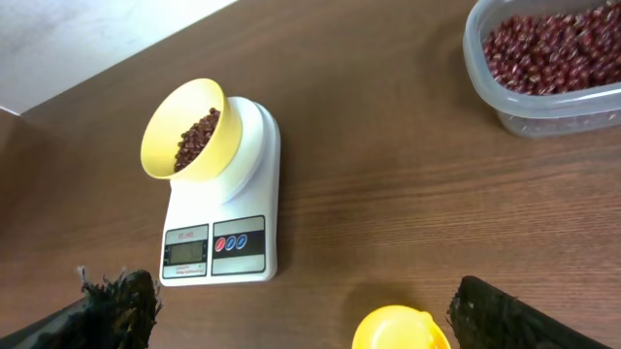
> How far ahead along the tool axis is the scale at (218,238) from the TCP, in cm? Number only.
20.2
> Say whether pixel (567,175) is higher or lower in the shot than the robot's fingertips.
Higher.
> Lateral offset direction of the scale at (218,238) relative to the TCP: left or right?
left
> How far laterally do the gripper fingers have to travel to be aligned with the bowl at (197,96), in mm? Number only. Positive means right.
-131
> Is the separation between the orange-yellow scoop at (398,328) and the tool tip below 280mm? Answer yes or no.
Yes.
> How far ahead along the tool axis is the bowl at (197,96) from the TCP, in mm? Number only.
299
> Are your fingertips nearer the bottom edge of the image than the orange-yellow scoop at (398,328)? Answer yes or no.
No.
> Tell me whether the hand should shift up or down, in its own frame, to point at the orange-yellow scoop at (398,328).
down
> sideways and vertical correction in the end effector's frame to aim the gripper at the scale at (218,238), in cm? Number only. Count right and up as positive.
-9.6, -13.0
